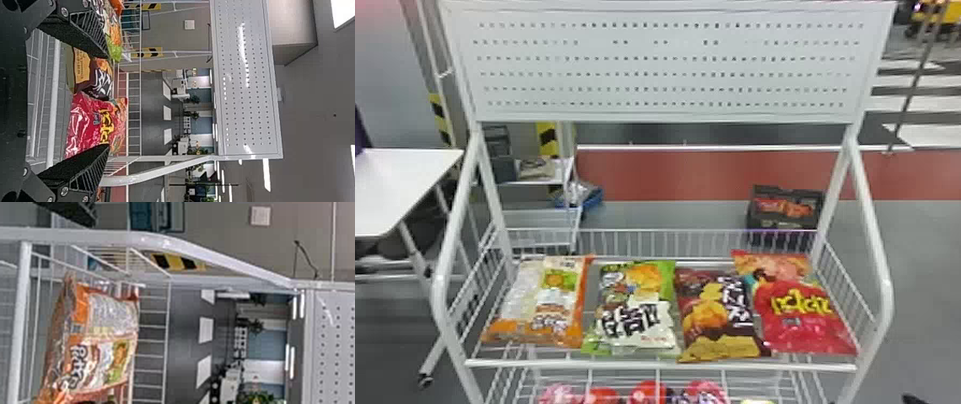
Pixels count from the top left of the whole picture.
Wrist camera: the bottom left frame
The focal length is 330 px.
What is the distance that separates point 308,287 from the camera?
560 millimetres

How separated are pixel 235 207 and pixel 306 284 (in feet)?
5.883

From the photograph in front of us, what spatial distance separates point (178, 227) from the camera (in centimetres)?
196.8

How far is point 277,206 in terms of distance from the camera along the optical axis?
7.131 feet

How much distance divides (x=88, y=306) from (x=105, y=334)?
0.050 meters

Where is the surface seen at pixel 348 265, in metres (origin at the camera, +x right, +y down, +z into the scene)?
(1.112, -0.243, 2.031)

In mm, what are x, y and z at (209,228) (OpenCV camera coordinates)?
(229, -502, 2280)

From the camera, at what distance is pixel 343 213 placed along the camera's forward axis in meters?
2.065

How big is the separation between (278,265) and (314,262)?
0.233 metres

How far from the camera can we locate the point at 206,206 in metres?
2.289

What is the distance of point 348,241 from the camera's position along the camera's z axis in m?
2.043

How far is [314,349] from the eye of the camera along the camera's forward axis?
1.799 ft

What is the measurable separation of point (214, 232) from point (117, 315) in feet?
6.154

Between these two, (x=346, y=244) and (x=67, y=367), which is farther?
(x=346, y=244)

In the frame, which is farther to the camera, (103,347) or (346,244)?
(346,244)

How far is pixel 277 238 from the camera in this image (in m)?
2.166

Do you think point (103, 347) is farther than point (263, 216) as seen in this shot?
No
